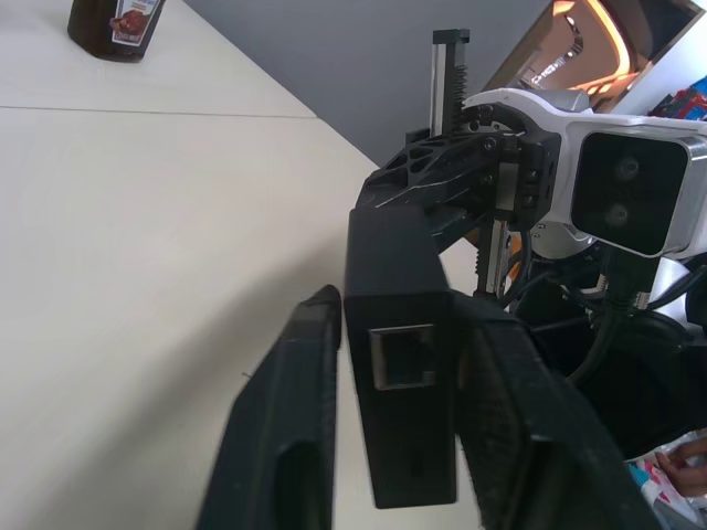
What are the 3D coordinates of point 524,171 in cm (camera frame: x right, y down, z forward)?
(6.2, -3.5, 15.7)

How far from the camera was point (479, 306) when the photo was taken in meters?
0.083

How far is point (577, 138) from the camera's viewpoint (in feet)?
0.503

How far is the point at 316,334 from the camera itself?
73mm

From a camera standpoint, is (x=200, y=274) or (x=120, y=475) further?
(x=200, y=274)

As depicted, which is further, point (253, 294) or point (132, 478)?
point (253, 294)

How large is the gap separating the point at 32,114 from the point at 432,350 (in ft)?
1.037

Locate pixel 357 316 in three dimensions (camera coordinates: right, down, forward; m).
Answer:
(0.001, 0.009, 0.080)

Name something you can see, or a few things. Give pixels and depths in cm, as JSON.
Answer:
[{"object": "box", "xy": [401, 399], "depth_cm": 8.4}]

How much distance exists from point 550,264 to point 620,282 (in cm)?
13.9

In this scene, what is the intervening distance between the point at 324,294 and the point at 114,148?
0.909ft

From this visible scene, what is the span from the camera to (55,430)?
158 mm

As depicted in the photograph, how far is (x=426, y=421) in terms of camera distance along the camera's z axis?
86 mm

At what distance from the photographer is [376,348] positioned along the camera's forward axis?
0.266 ft

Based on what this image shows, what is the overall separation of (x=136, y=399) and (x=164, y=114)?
0.910 ft

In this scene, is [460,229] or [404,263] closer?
[404,263]

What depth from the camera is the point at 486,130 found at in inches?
6.72

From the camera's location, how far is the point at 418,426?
86 mm
